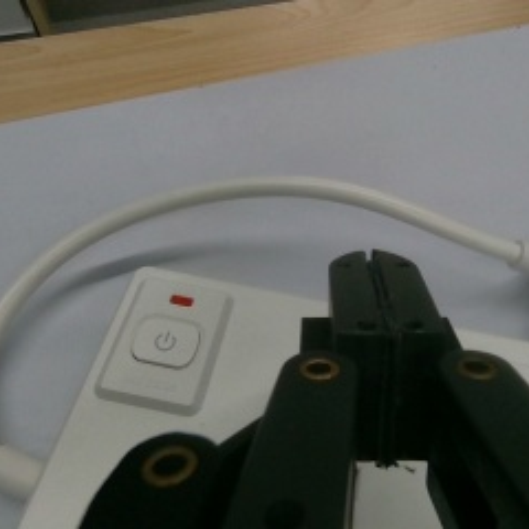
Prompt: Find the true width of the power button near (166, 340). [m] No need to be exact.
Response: Around 0.02 metres.

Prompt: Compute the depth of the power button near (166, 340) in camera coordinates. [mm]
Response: Around 136 millimetres.

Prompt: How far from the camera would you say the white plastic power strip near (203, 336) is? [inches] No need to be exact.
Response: Around 5 inches.

